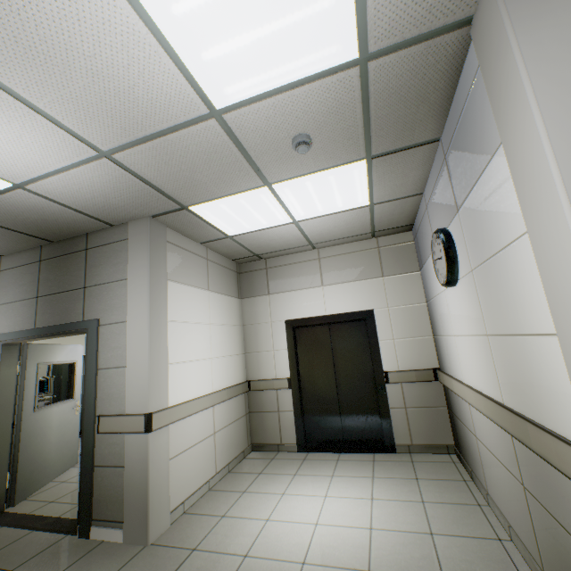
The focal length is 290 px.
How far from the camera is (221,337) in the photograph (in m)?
4.48

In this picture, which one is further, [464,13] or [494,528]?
[494,528]

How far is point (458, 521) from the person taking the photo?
8.38 feet

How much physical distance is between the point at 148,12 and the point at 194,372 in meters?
3.41

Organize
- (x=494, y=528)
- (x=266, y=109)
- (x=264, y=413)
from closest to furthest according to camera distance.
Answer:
(x=266, y=109) < (x=494, y=528) < (x=264, y=413)

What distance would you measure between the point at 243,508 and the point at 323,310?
2873mm

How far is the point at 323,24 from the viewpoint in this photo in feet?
4.88

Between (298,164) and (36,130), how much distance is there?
1954mm

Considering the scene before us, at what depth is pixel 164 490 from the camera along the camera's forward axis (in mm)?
2910

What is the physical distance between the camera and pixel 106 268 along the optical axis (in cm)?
340

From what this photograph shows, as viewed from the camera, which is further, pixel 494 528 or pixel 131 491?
pixel 131 491

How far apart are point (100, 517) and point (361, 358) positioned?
12.3 ft

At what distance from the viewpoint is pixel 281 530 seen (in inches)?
105

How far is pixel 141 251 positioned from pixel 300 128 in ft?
7.23

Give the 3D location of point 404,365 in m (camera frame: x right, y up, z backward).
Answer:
(1.81, -1.21, -4.33)

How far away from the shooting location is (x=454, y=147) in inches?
85.7

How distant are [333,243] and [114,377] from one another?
361 centimetres

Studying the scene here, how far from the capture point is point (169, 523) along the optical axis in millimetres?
2910

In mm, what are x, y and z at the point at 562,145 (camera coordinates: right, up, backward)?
(1081, 545, -1114)

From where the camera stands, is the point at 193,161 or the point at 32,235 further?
the point at 32,235

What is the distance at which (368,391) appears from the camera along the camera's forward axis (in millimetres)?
4527

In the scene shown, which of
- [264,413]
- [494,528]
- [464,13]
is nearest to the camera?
[464,13]

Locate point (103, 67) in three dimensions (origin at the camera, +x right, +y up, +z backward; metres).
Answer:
(-1.01, 1.22, -1.59)
